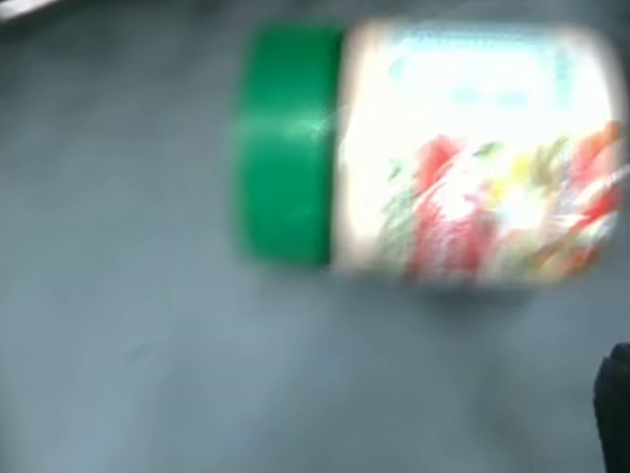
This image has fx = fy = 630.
Depth-wise, along the approach, the jar lies in front of the fingers by 0.077m.
